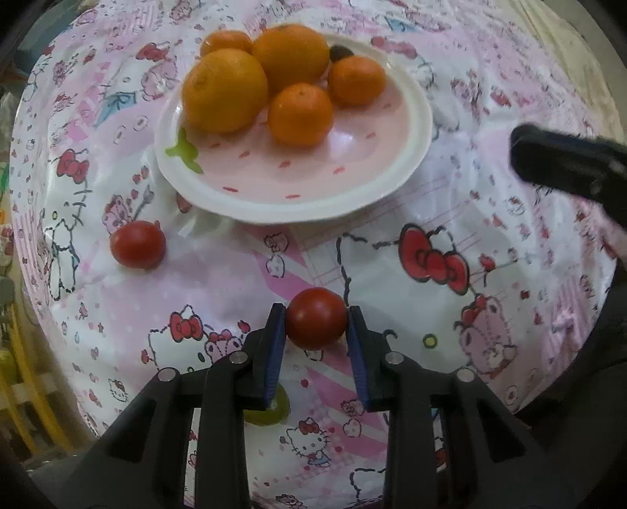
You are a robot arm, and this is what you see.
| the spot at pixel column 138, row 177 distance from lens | 0.14 metres |
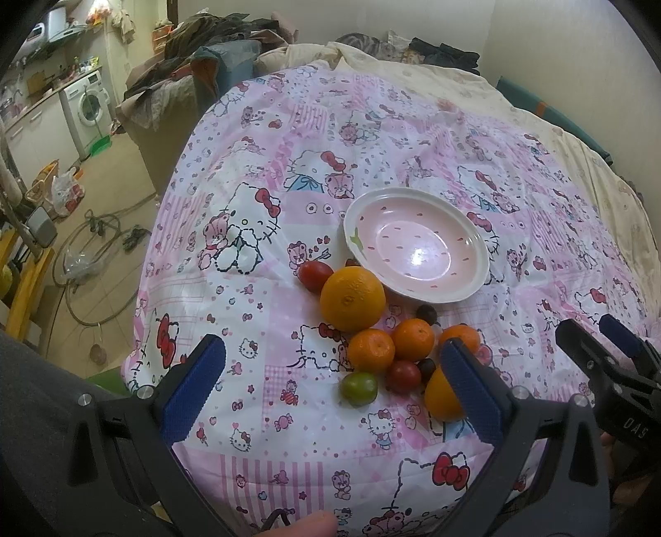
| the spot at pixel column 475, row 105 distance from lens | 0.83 metres |
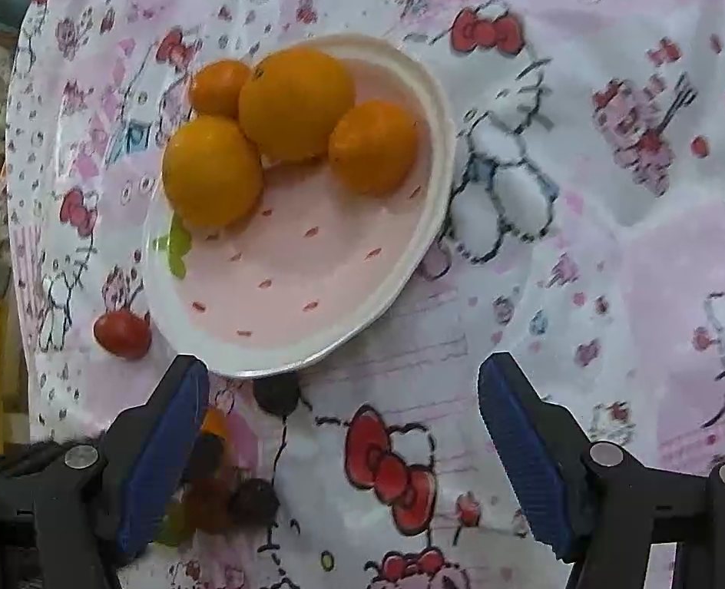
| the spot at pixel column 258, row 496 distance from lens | 0.21 metres |
